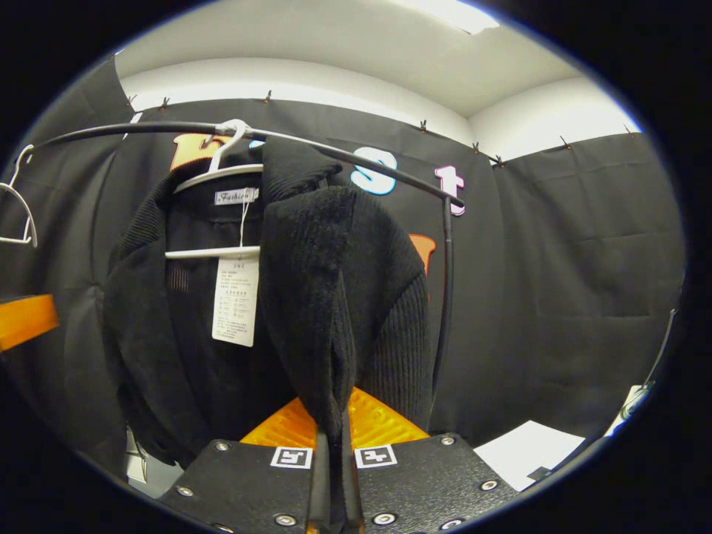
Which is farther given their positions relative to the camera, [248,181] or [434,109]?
[434,109]

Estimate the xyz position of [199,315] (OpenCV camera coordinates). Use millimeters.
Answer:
(-164, 58, 207)

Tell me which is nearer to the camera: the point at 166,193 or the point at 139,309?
the point at 139,309

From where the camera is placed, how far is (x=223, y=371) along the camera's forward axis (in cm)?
20.4

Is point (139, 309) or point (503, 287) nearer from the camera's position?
point (139, 309)

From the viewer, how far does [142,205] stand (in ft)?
0.596

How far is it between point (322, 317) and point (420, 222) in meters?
0.935

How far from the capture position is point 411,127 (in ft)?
3.516

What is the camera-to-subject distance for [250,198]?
0.719 ft

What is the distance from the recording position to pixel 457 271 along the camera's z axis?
1.010 metres

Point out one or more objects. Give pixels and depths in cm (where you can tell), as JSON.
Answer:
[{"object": "paper tag", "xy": [235, 300], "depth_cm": 20.9}, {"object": "white sheet", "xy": [533, 452]}, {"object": "hanger", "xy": [215, 174]}]

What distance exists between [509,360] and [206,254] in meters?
1.396

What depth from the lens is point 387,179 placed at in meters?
0.941

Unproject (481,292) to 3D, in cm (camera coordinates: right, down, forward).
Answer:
(62.3, 13.6, 105.2)

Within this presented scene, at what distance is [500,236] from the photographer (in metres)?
1.153

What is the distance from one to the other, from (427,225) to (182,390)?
999 millimetres

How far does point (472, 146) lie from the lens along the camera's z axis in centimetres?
124.3

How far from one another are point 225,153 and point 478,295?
1149 millimetres
